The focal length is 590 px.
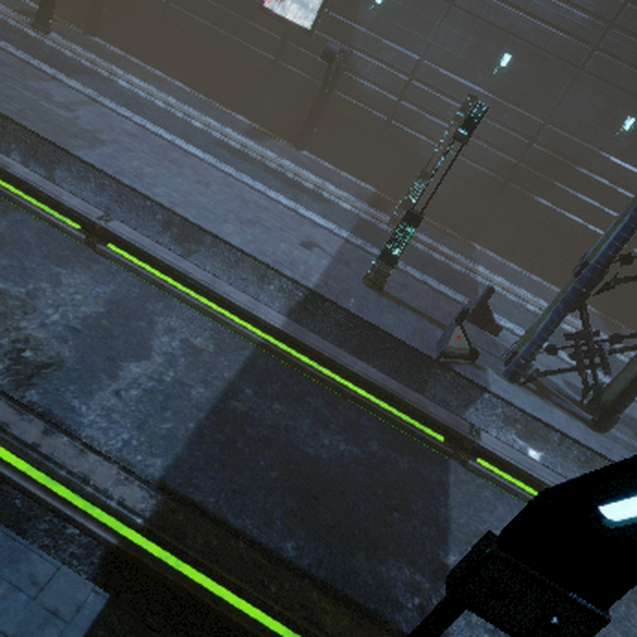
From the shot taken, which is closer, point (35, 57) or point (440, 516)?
point (440, 516)

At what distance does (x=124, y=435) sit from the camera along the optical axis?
9.53m

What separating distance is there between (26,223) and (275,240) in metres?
6.67

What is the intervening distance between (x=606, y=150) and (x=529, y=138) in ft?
10.4

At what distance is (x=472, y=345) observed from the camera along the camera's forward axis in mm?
17305

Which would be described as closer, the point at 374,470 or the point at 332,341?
the point at 374,470

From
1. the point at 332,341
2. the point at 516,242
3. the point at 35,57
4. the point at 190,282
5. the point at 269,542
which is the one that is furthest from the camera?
the point at 516,242

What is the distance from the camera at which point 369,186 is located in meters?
28.3

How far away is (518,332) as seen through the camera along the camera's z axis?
66.6 feet

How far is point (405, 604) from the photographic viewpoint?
31.7 feet

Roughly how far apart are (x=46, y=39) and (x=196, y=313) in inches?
700

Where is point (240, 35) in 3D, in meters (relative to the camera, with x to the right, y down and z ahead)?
(-3.76, -13.28, 26.98)

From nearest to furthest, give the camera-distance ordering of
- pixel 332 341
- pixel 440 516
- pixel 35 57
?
1. pixel 440 516
2. pixel 332 341
3. pixel 35 57

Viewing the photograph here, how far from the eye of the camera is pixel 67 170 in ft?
49.6

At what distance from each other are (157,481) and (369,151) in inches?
873

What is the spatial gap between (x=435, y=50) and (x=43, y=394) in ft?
75.9

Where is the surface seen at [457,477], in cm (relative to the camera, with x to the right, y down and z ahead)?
(296, 347, 1339)

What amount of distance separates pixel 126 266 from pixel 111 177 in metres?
3.07

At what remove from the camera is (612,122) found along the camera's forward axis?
84.5 feet

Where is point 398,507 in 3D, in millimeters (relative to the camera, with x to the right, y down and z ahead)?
(1460, 3577, 11549)

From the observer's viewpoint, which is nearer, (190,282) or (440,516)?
(440,516)

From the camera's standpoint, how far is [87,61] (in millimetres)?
23777

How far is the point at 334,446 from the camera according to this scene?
477 inches
